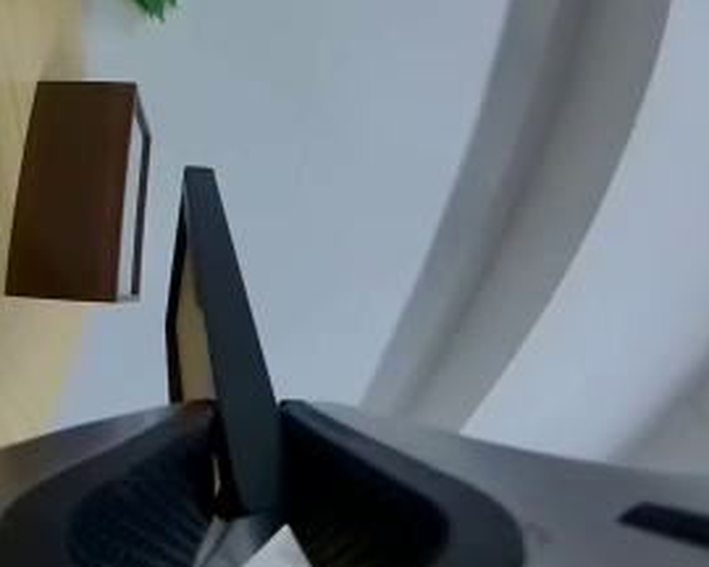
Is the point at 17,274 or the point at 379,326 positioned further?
the point at 379,326

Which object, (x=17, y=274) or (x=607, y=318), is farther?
(x=607, y=318)

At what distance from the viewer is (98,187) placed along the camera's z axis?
284 mm

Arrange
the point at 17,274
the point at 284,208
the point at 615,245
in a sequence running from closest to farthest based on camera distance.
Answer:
1. the point at 17,274
2. the point at 284,208
3. the point at 615,245

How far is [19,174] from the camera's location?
0.257m

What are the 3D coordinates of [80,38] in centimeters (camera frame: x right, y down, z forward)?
(-32.6, -29.8, 34.6)

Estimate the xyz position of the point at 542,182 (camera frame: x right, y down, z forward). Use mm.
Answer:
(369, -183, 751)

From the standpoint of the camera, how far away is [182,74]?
0.449 metres

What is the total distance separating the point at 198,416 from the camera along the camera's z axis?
9.7 cm

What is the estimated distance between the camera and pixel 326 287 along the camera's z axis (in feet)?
2.546

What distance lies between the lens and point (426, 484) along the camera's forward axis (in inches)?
3.01

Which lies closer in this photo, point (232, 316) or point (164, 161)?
point (232, 316)

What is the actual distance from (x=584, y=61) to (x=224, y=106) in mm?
627

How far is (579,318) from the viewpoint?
2.783ft

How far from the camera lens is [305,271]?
28.90 inches

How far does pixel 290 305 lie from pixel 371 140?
13.88 inches

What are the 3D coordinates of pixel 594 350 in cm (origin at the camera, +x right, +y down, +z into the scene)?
(60.8, 18.0, 99.4)

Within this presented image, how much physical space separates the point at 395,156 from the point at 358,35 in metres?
0.208

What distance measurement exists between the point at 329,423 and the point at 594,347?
3.526ft

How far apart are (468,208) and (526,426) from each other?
71.4 cm

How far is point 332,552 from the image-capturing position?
100 millimetres

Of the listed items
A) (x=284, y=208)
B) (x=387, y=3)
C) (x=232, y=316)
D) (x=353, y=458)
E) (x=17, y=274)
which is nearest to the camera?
(x=353, y=458)

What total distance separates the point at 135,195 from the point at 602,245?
2.544 feet
